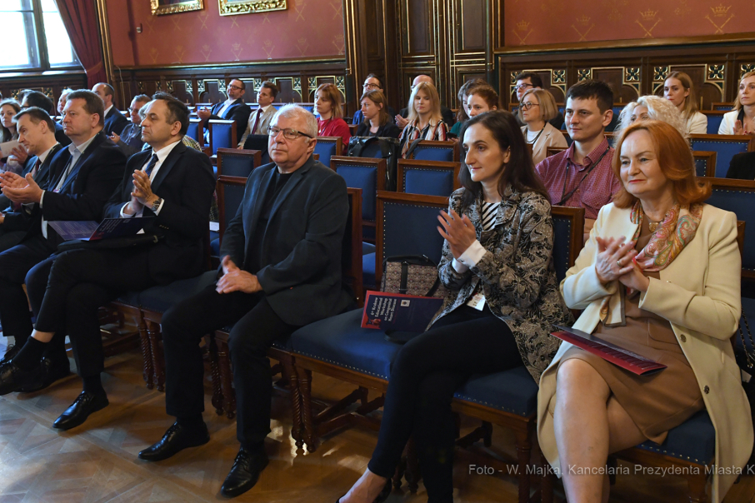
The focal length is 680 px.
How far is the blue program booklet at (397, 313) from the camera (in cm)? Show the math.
Opposite edges: (365, 300), (440, 308)
Real size ≈ 25.9 cm
Size in pixels = √((440 - 365)² + (308 - 300)²) = 75 px
Distance = focal length × real size / size in pixels = 680 × 25.9 / 75 = 234.8 cm
